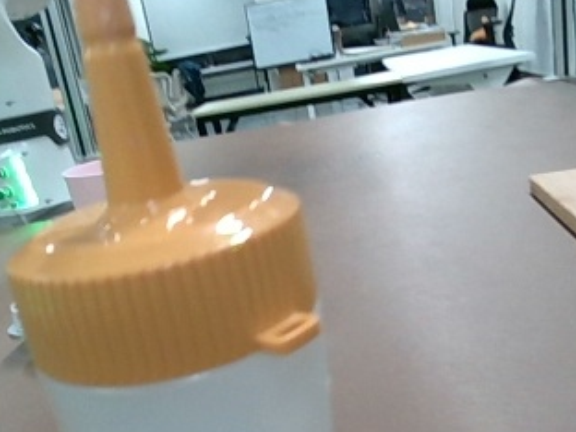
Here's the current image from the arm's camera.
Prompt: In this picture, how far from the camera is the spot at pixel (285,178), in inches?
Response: That's 41.0 inches.

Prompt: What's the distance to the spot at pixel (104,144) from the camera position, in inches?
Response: About 4.4 inches.

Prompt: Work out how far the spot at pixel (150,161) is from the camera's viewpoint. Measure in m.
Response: That's 0.111 metres.

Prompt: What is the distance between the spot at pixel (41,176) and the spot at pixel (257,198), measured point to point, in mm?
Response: I get 1091 millimetres.

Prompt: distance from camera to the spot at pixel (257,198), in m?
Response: 0.112 metres from the camera.

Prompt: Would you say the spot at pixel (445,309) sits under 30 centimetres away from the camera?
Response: No

